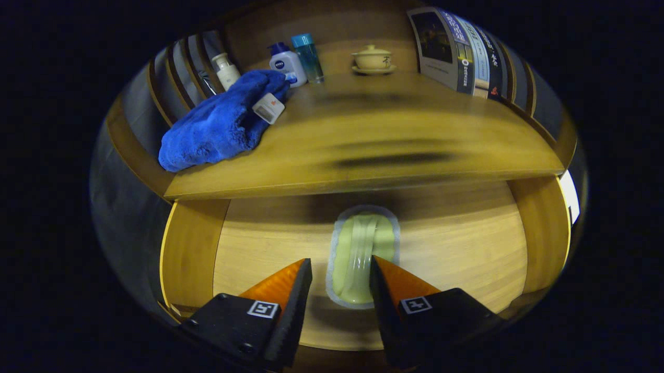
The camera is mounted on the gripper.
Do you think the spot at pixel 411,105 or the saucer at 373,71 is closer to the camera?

spot at pixel 411,105

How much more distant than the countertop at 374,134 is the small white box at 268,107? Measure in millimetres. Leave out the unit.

45

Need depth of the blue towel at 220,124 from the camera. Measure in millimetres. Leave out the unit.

117

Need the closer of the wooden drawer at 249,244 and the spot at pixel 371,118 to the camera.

spot at pixel 371,118

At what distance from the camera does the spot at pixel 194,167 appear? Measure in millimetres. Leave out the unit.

173

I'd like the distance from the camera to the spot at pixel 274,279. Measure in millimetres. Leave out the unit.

99

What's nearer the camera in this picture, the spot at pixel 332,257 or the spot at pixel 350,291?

spot at pixel 350,291

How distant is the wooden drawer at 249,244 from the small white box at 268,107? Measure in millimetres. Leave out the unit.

214

